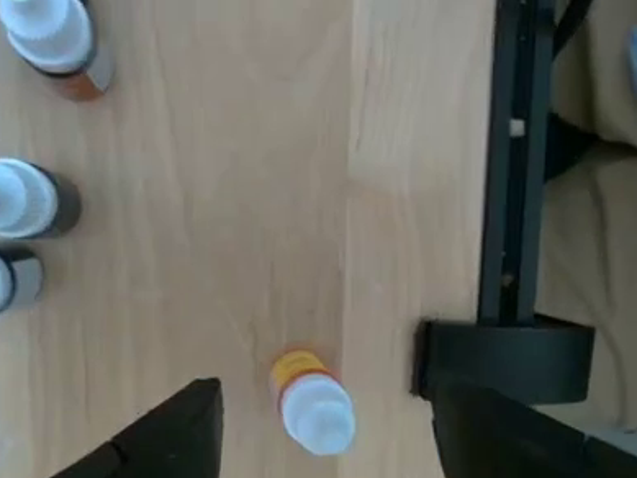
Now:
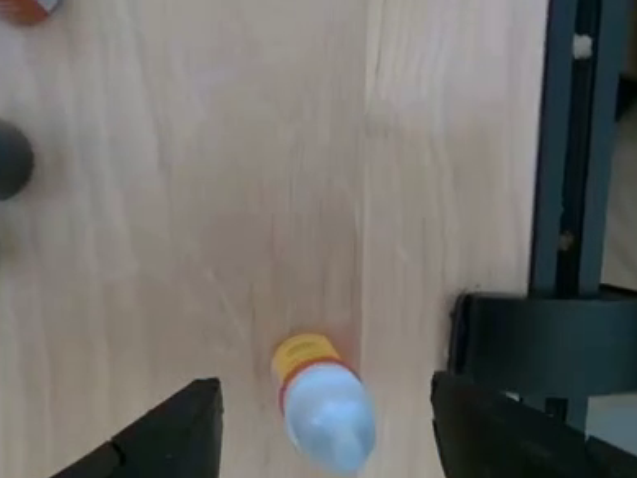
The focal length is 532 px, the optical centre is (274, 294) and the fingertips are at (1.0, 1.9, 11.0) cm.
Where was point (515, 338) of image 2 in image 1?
[466, 358]
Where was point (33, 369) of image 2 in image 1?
[72, 374]
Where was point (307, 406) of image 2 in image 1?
[300, 411]
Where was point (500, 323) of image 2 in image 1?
[454, 345]
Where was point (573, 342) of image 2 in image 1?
[513, 363]
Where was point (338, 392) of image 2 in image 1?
[324, 394]
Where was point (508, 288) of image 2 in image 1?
[461, 317]
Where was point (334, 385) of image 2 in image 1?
[321, 389]
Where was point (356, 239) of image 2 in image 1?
[339, 275]
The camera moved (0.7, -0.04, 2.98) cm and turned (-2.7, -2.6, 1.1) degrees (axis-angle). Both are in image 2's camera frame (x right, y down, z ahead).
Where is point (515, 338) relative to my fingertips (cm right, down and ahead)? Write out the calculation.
Match in image 1: (466, 358)
Lens distortion: small
Without the rotation = (466, 358) rotated by (2.7, 2.6, -1.1) degrees = (494, 330)
Parallax in x = 494 - 515 = -21 px
Pixels from centre = 494 - 274 = 220 px
Depth = (focal length × move right - pixels from centre × move ahead) / parallax = (532 × 0.7 - 220 × 2.98) / (-21) = (372.4 - 655.6) / (-21) = -283.2 / (-21) = 13.5 cm
Right of the camera = (x - centre x) × depth / focal length = (515 - 274) × 13.5 / 532 = 6.1 cm
Down from the camera = (y - centre y) × depth / focal length = (338 - 294) × 13.5 / 532 = 1.1 cm
Offset = (right, down, depth) - fingertips = (6.1, 1.1, 13.5) - (1.0, 1.9, 11.0) = (5.1, -0.8, 2.5) cm
Between the fingers? no
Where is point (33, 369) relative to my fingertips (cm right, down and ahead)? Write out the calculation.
Match in image 1: (72, 374)
Lens distortion: small
Without the rotation = (72, 374) rotated by (2.7, 2.6, -1.1) degrees = (102, 351)
Parallax in x = 102 - 33 = 69 px
Pixels from centre = 102 - 274 = -172 px
Depth = (focal length × move right - pixels from centre × move ahead) / parallax = (532 × 0.7 - (-172) × 2.98) / 69 = (372.4 - (-512.56)) / 69 = 884.96 / 69 = 12.8 cm
Right of the camera = (x - centre x) × depth / focal length = (33 - 274) × 12.8 / 532 = -5.8 cm
Down from the camera = (y - centre y) × depth / focal length = (369 - 294) × 12.8 / 532 = 1.8 cm
Offset = (right, down, depth) - fingertips = (-5.8, 1.8, 12.8) - (1.0, 1.9, 11.0) = (-6.8, -0.1, 1.8) cm
Between the fingers? no
